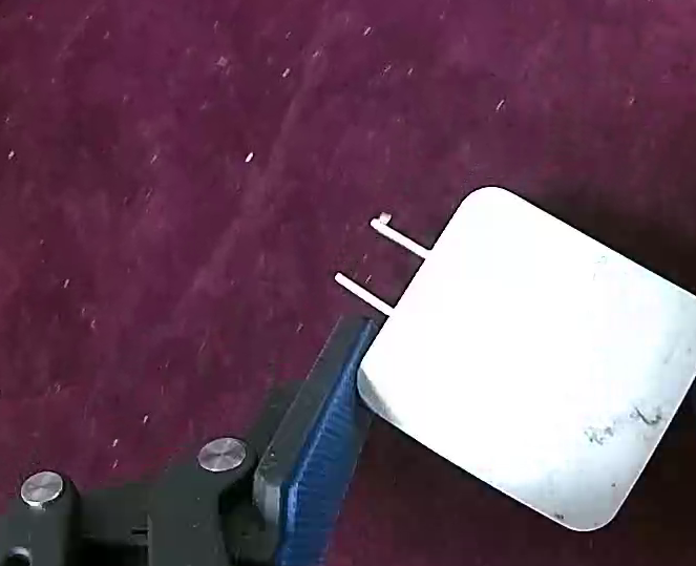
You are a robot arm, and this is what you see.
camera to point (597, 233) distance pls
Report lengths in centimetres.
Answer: 12.7 centimetres.
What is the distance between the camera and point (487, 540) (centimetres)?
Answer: 12.6 centimetres.
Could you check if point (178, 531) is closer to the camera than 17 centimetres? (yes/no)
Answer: Yes.
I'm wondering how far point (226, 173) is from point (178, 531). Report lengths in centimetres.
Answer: 10.0 centimetres.
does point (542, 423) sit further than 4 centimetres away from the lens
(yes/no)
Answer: Yes.
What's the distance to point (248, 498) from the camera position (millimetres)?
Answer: 84 millimetres.
